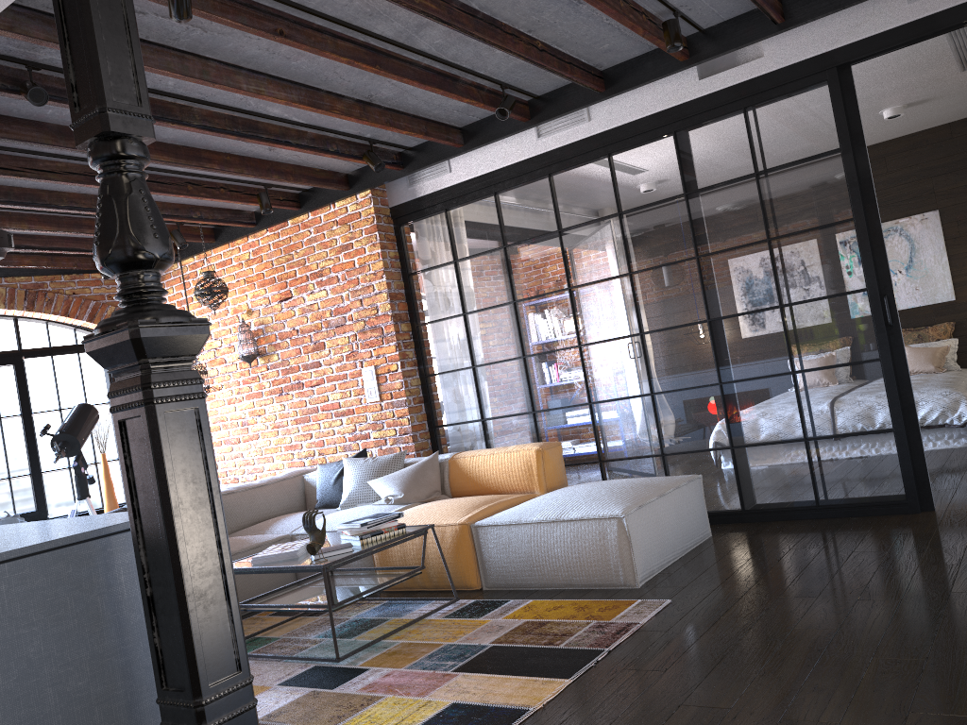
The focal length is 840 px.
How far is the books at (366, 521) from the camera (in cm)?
399.1
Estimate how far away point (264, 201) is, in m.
5.900
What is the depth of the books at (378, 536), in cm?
398.6
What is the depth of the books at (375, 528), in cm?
400.8
